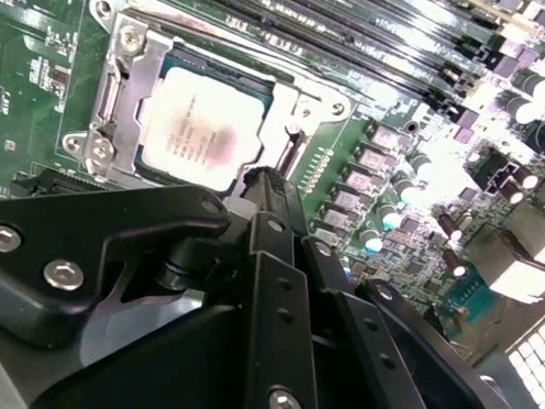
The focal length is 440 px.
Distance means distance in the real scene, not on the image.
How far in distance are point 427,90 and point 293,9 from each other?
0.060 m

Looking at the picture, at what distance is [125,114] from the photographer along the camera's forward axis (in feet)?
0.549

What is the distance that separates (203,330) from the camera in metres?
0.081

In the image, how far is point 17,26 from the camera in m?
0.155

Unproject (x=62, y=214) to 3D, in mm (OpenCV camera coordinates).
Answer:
(-41, 2, 83)

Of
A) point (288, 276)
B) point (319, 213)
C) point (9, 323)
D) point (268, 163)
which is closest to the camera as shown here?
point (9, 323)

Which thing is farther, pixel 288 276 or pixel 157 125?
pixel 157 125

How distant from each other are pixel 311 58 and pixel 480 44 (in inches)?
2.37

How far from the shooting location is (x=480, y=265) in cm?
20.5

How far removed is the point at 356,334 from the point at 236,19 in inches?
4.63

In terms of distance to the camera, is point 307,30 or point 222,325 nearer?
point 222,325

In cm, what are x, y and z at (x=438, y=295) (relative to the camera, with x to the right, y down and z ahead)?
(8.7, 4.8, 23.4)

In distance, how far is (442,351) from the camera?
109mm

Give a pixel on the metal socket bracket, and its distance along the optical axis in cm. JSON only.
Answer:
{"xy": [114, 85], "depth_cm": 16.1}

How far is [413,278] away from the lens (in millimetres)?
227

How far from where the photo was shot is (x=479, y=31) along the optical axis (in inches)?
6.40

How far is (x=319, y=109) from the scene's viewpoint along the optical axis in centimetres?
17.4

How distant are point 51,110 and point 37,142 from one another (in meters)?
0.017
